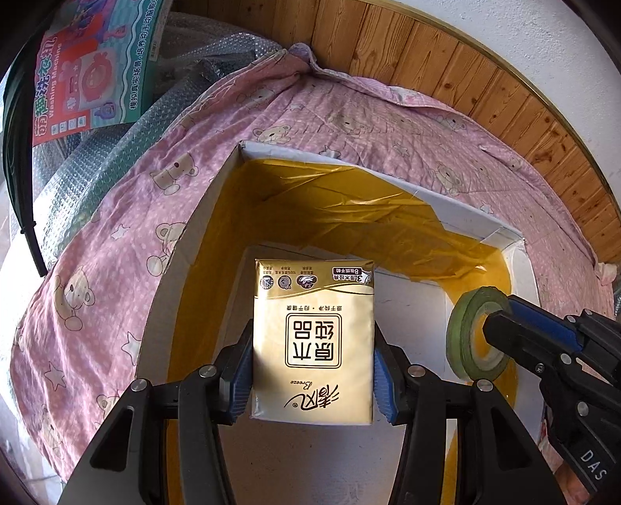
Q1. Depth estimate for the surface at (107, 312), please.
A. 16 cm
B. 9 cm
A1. A

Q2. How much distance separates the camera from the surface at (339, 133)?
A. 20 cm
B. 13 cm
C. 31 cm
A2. C

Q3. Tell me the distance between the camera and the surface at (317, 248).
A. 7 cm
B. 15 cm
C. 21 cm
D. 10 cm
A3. C

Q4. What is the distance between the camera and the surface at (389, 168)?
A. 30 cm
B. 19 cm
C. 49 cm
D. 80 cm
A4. A

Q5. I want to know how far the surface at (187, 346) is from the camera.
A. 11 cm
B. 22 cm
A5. A

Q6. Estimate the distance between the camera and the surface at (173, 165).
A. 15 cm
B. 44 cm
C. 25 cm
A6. C

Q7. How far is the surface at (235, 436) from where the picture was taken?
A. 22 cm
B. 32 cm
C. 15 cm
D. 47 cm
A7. C

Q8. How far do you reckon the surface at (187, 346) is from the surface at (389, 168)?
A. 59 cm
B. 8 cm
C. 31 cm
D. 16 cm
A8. C

